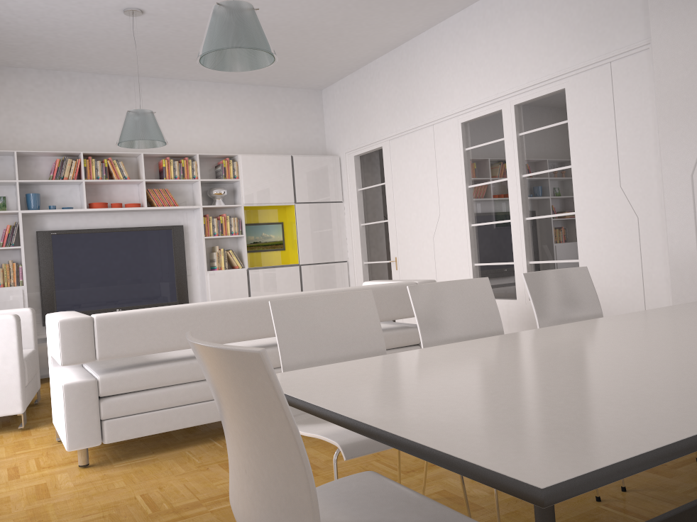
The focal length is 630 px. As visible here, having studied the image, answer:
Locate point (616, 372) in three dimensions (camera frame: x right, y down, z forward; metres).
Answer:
(0.70, 0.29, 1.65)

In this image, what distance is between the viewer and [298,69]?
8007 mm

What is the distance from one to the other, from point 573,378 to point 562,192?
4223 millimetres

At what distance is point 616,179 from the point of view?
16.4 feet

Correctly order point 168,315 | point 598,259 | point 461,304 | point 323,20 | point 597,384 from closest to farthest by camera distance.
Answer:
point 597,384 → point 461,304 → point 168,315 → point 598,259 → point 323,20

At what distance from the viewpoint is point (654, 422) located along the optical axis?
120 cm

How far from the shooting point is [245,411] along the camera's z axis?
4.11 ft

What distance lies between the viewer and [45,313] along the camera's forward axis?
277 inches

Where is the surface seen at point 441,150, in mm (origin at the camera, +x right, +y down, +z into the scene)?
(1011, -1213, 6855)

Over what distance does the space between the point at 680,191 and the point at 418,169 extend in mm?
3266

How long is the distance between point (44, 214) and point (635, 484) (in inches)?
259

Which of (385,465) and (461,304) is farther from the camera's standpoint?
(385,465)

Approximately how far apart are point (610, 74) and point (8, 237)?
6131mm

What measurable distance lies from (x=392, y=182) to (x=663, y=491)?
17.9ft

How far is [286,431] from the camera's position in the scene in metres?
1.16

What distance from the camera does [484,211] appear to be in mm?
6407

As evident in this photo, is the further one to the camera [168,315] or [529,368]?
[168,315]

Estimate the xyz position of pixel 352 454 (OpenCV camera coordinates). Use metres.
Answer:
(0.01, 0.62, 2.02)

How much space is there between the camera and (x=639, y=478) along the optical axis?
111 inches

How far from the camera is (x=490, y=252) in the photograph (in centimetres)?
638

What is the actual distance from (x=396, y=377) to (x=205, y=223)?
21.0 feet

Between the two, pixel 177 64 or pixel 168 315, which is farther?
pixel 177 64

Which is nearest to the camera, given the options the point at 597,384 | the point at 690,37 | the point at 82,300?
the point at 597,384
